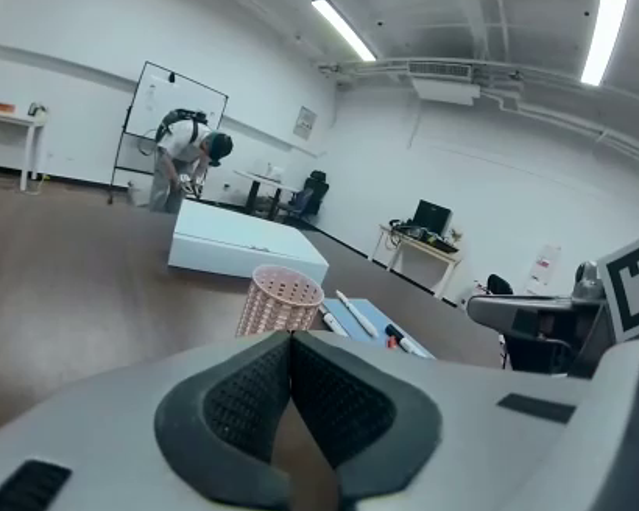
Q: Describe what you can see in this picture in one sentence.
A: A gripper faces a white surface with a pink perforated cup and some pens on a blue item, in a white-walled room where a person wearing a cap and a backpack bends over near a whiteboard.
Q: The spot at (x=312, y=181) and the spot at (x=279, y=301): which one is nearer to the camera?
A: The spot at (x=279, y=301).
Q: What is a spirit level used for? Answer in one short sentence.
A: It shows whether a surface is perfectly horizontal or vertical.
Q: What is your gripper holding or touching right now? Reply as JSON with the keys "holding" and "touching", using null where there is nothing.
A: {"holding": null, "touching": null}
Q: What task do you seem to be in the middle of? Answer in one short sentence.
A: I may be about to put the pens into the basket-like cup, though nothing has clearly started yet.
Q: The spot at (x=409, y=136) from the spot at (x=321, y=262), distance?
A: Approx. 3.95 m.
Q: Does the spot at (x=416, y=24) or the spot at (x=362, y=112) sit farther from the camera?
A: The spot at (x=362, y=112).
Q: Using depth, how far is the spot at (x=462, y=262) from the spot at (x=279, y=301)?
A: Approx. 3.64 m.
